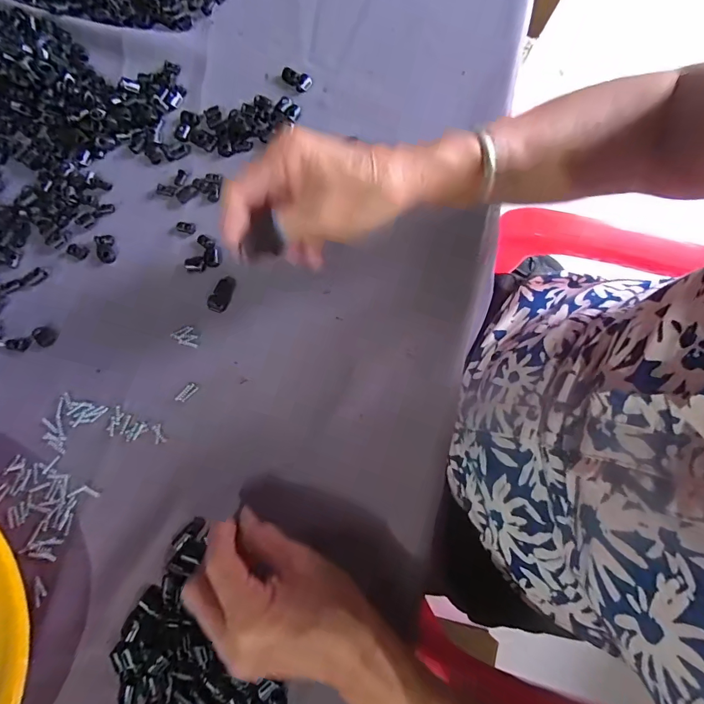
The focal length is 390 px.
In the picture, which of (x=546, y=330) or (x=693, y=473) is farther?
(x=546, y=330)

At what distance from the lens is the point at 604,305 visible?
1.091 ft

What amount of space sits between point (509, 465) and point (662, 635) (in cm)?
13.8

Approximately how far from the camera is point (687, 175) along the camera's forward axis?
0.285 m

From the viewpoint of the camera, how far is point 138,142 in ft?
1.137

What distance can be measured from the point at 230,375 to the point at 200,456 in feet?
0.218

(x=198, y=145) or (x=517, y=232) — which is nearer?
(x=198, y=145)

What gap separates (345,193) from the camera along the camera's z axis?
9.27 inches

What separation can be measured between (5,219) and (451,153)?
1.202 feet

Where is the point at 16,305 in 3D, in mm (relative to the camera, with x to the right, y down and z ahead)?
(-275, -38, 318)

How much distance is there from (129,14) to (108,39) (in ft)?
0.101

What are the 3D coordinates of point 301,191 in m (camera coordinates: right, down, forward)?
(-0.030, -0.095, 0.230)

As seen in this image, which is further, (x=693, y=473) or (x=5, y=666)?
(x=5, y=666)

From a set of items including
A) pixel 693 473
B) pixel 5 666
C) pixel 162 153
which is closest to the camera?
pixel 693 473

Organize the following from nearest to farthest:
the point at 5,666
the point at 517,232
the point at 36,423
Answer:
the point at 5,666 → the point at 36,423 → the point at 517,232

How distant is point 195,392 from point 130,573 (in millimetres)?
137

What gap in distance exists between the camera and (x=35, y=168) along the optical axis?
340 millimetres

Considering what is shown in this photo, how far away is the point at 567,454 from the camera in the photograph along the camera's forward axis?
257 mm

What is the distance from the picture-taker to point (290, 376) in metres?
0.309

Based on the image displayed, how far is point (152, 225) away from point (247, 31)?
0.716 ft

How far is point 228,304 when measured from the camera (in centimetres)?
32.0

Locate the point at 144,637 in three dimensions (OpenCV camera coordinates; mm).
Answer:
(-145, 199, 271)

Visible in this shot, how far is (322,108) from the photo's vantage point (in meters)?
0.362
